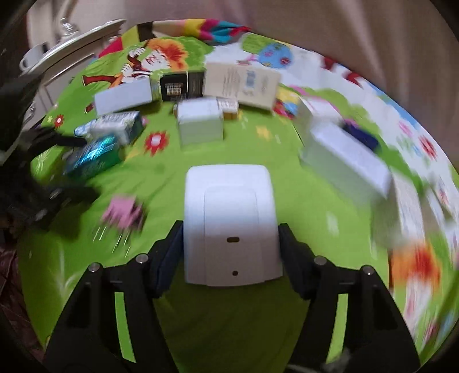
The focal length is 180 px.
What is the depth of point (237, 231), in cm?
10.1
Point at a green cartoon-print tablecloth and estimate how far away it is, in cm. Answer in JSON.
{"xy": [229, 330], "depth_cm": 9.0}
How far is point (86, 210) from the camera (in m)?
0.124
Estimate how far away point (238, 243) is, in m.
0.098
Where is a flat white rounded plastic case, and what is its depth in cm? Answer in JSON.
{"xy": [232, 227], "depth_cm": 10.2}
